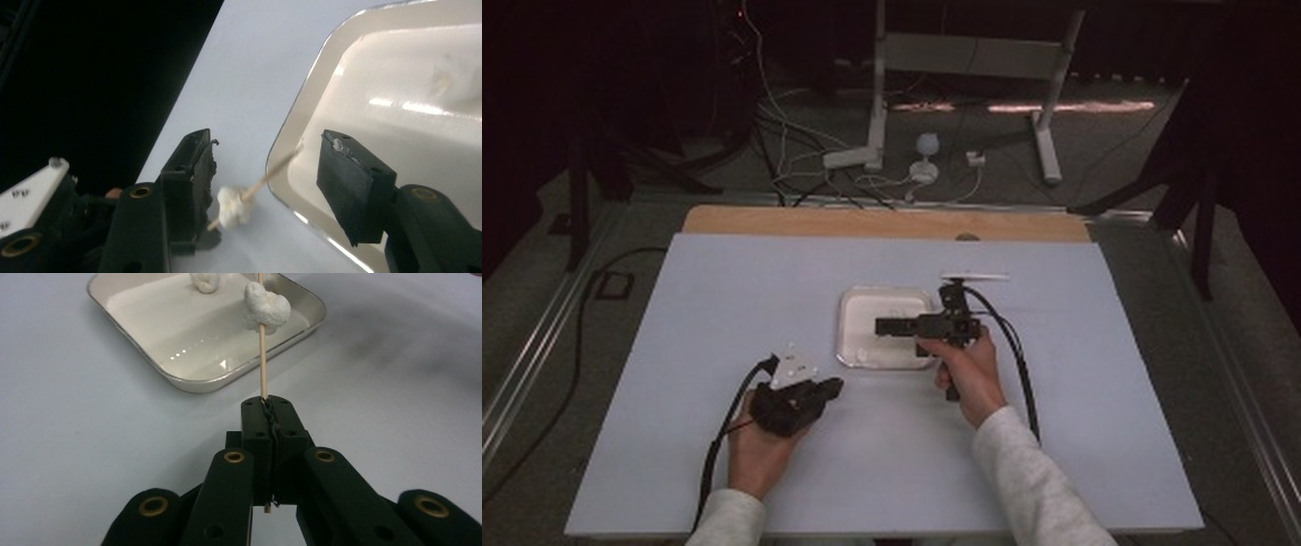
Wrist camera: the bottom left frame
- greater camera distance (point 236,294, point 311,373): point 236,294
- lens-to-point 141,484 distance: 12.6cm
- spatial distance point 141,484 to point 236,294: 18.5cm
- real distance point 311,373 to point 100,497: 15.3cm
